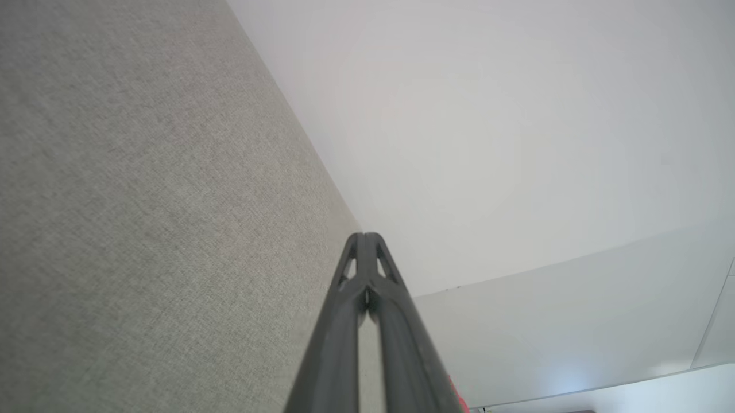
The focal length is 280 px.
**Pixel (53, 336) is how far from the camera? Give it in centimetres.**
11.2

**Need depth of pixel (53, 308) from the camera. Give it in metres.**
0.114

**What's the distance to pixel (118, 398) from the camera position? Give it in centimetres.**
12.4

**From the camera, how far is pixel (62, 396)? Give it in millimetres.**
108

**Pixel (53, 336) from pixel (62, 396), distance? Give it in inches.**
1.0

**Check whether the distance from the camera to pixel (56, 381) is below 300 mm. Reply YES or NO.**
YES.

